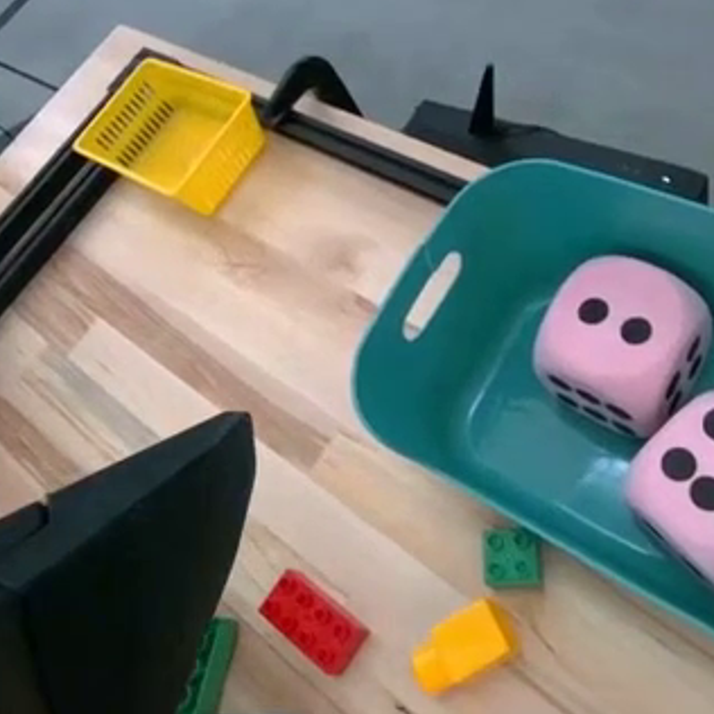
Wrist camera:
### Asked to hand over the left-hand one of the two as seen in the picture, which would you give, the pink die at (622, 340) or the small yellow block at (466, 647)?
The small yellow block.

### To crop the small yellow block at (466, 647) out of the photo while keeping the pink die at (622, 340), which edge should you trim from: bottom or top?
Bottom.

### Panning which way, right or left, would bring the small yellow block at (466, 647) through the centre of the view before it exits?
Right.

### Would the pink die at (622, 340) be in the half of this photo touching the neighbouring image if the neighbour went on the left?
No.

